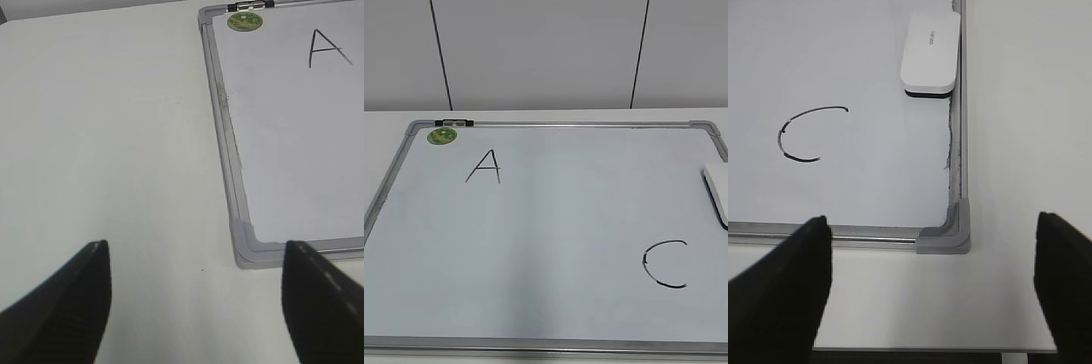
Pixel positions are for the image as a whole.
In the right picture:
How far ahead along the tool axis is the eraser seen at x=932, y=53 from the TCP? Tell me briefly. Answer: 36.0 centimeters.
